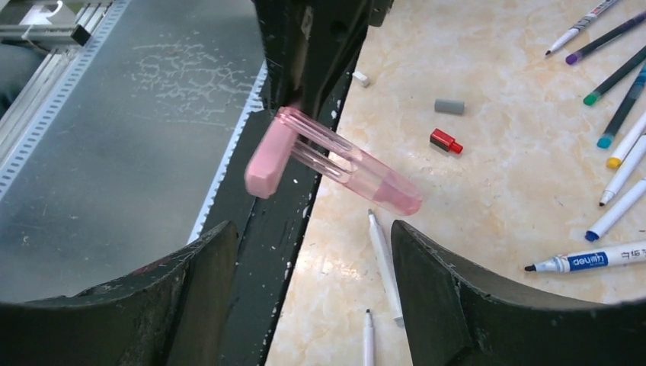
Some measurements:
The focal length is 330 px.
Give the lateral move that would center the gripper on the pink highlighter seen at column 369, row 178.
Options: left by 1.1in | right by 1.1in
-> right by 1.1in
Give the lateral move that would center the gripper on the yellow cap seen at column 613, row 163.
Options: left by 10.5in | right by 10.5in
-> right by 10.5in
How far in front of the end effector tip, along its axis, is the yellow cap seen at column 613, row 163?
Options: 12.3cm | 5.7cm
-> 12.3cm
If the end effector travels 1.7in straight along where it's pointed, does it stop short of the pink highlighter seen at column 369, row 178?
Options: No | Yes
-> No
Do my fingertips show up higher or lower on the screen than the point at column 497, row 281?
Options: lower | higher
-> higher
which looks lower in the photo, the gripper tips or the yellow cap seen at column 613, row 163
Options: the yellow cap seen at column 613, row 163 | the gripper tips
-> the gripper tips
